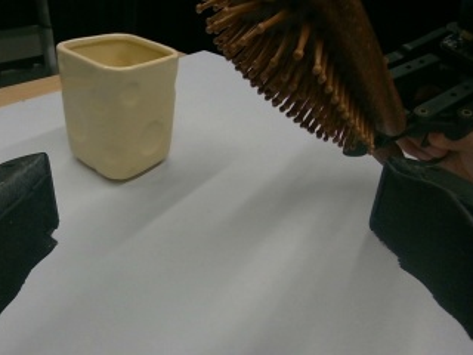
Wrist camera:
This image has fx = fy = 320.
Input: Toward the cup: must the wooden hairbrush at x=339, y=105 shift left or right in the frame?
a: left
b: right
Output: a
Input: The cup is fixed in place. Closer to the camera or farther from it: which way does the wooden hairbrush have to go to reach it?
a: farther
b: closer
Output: a
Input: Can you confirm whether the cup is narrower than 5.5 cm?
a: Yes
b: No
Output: b
